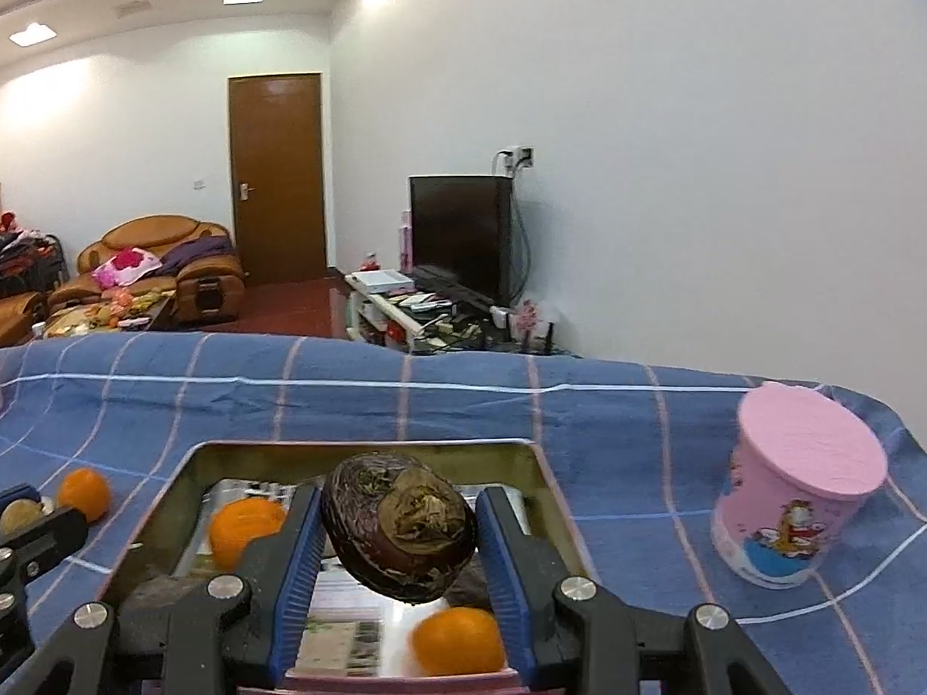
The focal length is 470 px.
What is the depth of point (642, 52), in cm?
87.0
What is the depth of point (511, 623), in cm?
7.7
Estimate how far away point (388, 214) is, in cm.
282.3
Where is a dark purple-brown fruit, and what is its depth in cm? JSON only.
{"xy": [401, 527], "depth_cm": 10.2}
